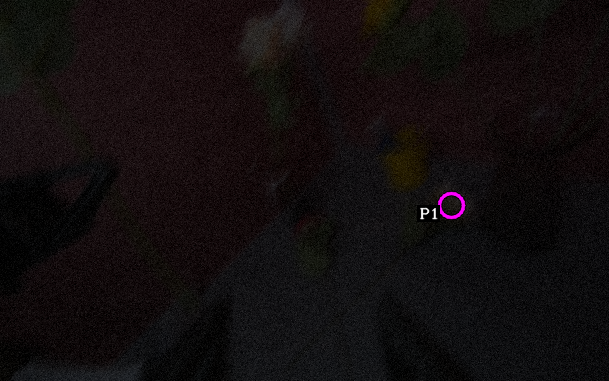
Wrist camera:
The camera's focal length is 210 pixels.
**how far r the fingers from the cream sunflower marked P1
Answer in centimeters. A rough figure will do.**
44 cm

